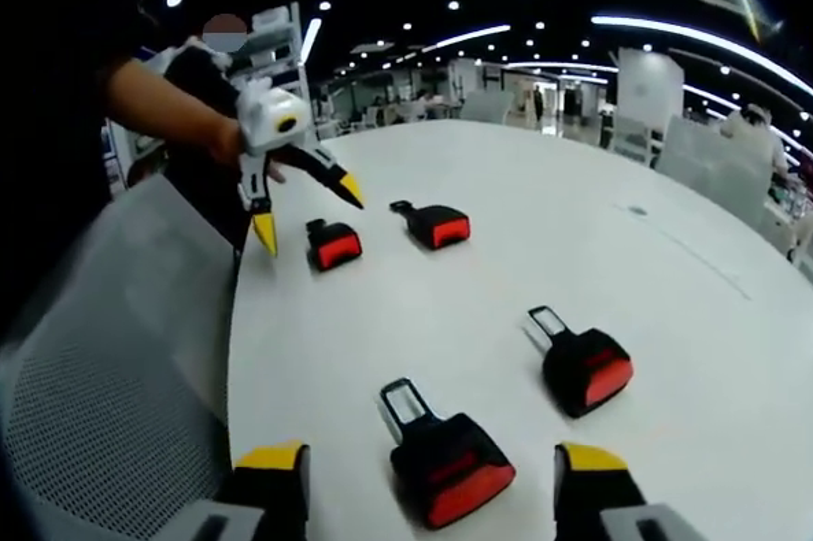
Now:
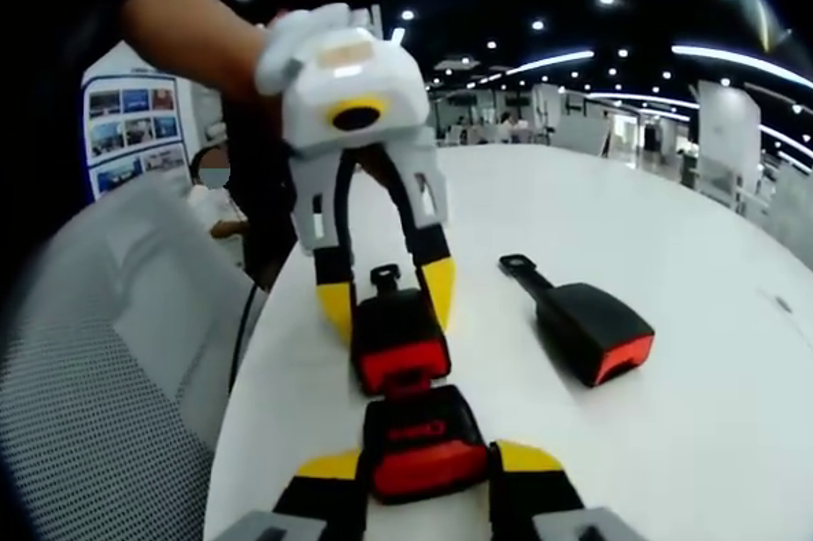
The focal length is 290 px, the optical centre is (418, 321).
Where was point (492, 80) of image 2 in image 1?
[408, 58]
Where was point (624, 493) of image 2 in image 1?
[454, 286]
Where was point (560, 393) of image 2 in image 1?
[417, 254]
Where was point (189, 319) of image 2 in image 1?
[199, 263]
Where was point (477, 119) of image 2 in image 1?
[394, 98]
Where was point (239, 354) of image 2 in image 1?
[231, 283]
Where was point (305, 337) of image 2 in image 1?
[275, 261]
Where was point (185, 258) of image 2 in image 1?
[189, 228]
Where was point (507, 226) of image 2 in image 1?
[399, 186]
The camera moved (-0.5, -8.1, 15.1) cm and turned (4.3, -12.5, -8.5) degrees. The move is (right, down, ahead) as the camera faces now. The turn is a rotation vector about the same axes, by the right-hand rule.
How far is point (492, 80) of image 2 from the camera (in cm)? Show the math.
Same point in image 1: (408, 58)
Lens distortion: too large to triangulate
Depth by eye ≈ 439.1 cm
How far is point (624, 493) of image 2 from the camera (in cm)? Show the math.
Same point in image 1: (454, 286)
Lens distortion: too large to triangulate
Depth by eye ≈ 8.8 cm
